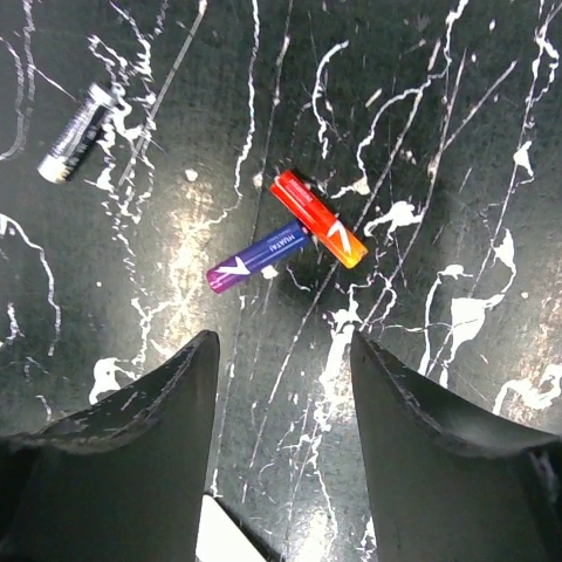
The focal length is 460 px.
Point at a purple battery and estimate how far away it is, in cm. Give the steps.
Location: (285, 240)
Edges: (210, 284), (306, 229)
Apparent size = sqrt((306 - 210)**2 + (284 - 229)**2) = 111 px
Physical size ~ 4.3 cm
Distance from the camera = focal length * physical size / apparent size = 460 * 4.3 / 111 = 17.8 cm
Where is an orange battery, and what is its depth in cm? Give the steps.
Location: (288, 187)
Edges: (277, 177), (360, 260)
Apparent size = sqrt((360 - 277)**2 + (260 - 177)**2) = 117 px
Physical size ~ 4.3 cm
Distance from the camera = focal length * physical size / apparent size = 460 * 4.3 / 117 = 16.9 cm
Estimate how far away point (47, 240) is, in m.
0.20
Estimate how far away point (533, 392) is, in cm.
18.3
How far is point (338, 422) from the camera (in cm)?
19.8
